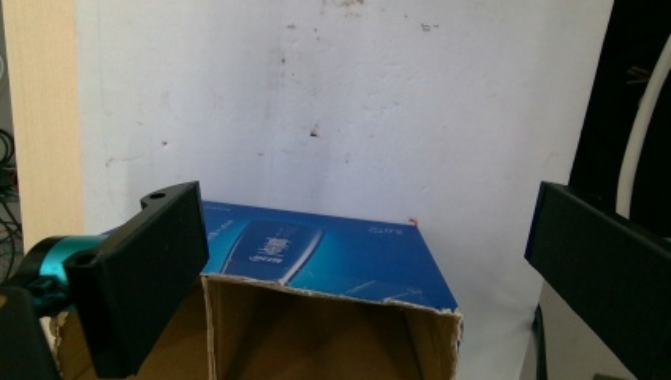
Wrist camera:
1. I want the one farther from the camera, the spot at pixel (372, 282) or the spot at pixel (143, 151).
spot at pixel (143, 151)
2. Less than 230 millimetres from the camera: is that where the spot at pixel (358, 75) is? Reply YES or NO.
NO
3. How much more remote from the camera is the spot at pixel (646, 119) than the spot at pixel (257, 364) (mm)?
111
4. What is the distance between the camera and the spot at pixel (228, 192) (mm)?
361
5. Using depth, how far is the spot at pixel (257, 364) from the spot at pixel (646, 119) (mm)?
468
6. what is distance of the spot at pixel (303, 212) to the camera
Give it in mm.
360
